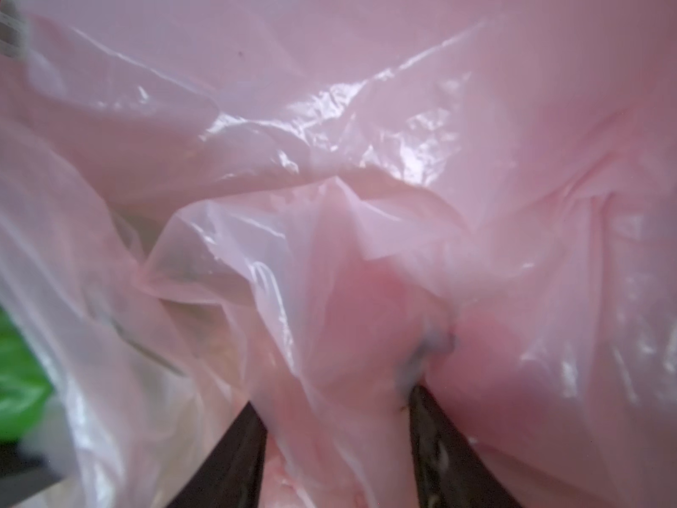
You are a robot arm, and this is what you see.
pixel 425,116 observed depth: 0.068 meters.
farther from lens, pixel 407,389 or pixel 612,299: Pixel 407,389.
camera depth of pixel 402,40: 0.067 meters.
